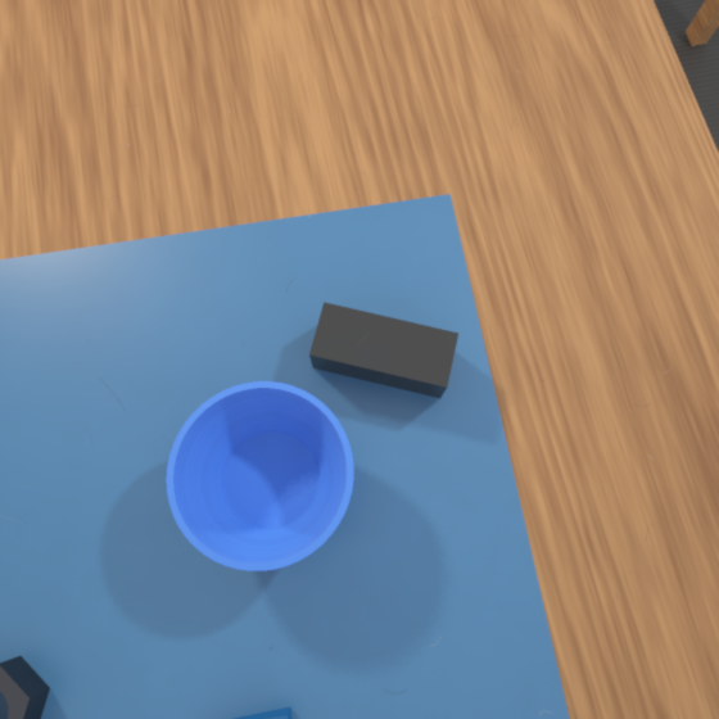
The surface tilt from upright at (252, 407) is 23 degrees.
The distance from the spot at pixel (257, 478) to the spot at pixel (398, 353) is 0.099 m.
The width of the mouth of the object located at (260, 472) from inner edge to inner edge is 0.081 m.
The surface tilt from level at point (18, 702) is 0 degrees.
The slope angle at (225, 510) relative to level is 58 degrees.
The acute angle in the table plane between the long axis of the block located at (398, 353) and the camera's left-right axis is 14 degrees.
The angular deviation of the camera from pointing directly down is 16 degrees.
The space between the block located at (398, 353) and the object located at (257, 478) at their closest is 0.025 m.
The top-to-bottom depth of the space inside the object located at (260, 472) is 0.038 m.
